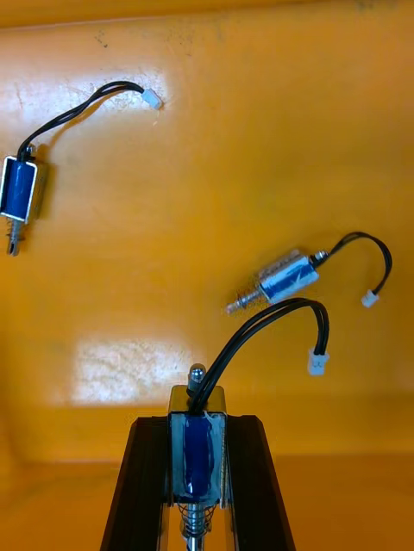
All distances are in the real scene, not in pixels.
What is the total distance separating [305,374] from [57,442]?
0.591 ft

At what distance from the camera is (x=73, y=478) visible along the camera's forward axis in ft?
0.789

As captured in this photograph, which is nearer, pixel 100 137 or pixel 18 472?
pixel 100 137

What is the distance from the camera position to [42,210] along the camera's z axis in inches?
7.08

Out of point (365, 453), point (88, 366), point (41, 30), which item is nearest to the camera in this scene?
point (41, 30)

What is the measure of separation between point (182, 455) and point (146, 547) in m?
0.031

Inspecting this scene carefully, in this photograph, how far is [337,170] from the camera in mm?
169

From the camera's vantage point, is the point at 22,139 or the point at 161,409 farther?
the point at 161,409

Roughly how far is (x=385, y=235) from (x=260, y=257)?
68 millimetres

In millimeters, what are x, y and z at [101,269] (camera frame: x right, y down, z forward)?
(-55, 2, 191)

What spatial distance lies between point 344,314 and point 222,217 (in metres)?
0.093

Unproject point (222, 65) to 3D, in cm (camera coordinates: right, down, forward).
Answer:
(1.1, -9.3, 15.4)

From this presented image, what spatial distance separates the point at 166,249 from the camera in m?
0.186

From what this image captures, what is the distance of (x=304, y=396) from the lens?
221 mm

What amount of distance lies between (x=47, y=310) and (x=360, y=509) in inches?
8.95

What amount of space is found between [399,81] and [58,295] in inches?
8.18

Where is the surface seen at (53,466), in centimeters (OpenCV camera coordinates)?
(-10.7, 14.7, 24.7)

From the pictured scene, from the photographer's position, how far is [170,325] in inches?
8.00

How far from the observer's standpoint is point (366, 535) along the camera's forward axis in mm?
194

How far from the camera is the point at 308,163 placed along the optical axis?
0.554 ft

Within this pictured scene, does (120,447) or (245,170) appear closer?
(245,170)

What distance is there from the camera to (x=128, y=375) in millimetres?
218

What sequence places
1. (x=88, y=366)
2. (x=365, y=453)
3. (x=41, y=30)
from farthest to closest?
(x=365, y=453), (x=88, y=366), (x=41, y=30)
